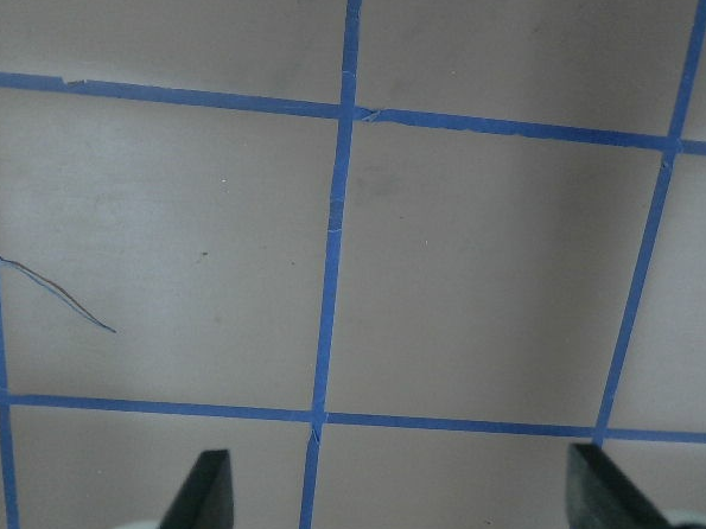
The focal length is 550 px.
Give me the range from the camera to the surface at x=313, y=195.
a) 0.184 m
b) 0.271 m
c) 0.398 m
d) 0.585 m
c
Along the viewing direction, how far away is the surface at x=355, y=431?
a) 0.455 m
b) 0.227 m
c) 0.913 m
a
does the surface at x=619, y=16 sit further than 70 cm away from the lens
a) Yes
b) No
b
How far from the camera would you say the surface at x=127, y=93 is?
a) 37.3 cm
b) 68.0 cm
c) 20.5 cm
a
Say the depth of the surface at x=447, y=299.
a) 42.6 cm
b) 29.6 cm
a
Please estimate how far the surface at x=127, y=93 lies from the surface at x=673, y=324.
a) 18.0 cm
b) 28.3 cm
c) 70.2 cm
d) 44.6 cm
d
